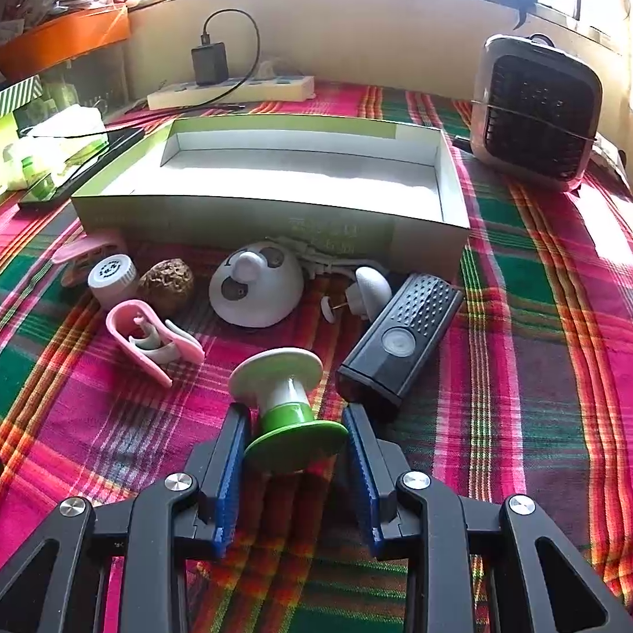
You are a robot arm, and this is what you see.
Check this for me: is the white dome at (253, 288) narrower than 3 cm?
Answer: No.
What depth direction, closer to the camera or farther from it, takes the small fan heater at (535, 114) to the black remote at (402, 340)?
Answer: closer
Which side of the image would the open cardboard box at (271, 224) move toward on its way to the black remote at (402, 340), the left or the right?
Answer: right
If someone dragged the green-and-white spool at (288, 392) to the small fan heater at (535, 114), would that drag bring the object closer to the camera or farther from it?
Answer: farther
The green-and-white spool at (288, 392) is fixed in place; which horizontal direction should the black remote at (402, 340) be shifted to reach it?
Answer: left
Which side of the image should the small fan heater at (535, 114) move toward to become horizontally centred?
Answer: left
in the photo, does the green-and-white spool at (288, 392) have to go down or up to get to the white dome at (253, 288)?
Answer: up
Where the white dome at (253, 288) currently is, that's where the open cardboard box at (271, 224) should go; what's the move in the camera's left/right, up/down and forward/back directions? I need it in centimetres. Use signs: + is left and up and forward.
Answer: (0.6, -3.5, -2.1)
